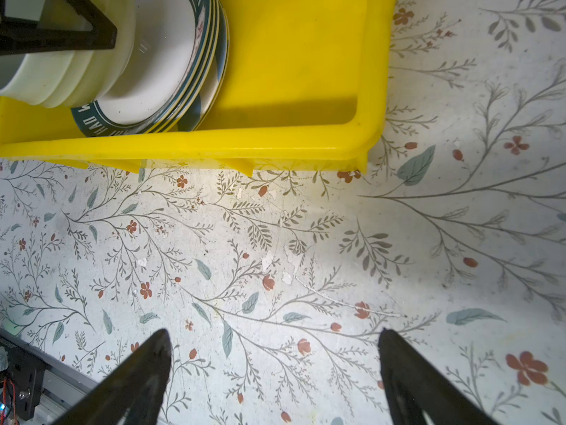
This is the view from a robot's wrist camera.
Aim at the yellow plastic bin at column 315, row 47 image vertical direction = up
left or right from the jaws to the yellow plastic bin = right
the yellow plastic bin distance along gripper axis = 19.1 cm
